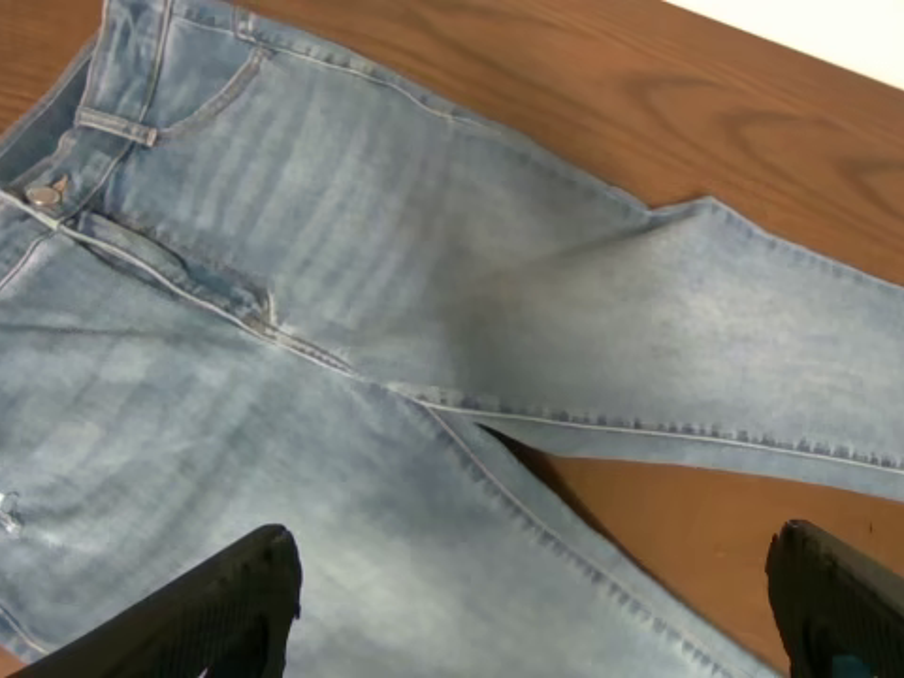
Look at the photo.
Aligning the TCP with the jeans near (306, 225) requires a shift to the left.
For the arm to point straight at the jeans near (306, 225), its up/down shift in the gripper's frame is 4.3 centimeters down.
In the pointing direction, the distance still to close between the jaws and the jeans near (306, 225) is 34.5 centimeters.
